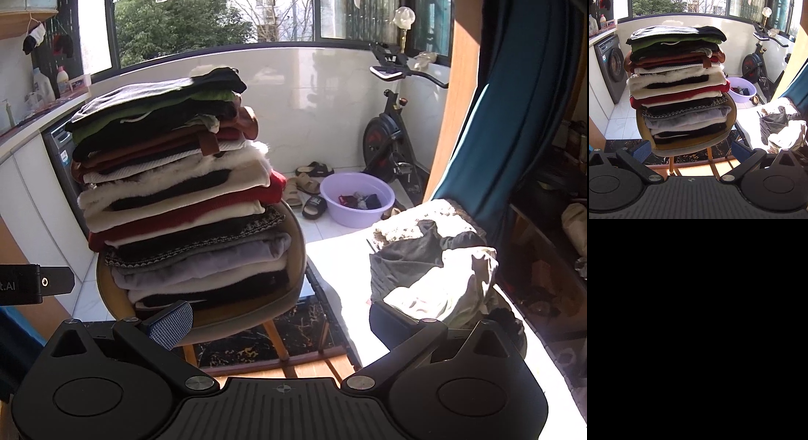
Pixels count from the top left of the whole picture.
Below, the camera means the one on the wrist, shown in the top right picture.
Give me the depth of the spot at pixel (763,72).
~1477 mm
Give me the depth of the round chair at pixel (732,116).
~690 mm
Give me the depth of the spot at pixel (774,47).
~1487 mm
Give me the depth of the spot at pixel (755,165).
~73 mm
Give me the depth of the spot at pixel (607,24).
~1144 mm
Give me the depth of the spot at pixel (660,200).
~42 mm
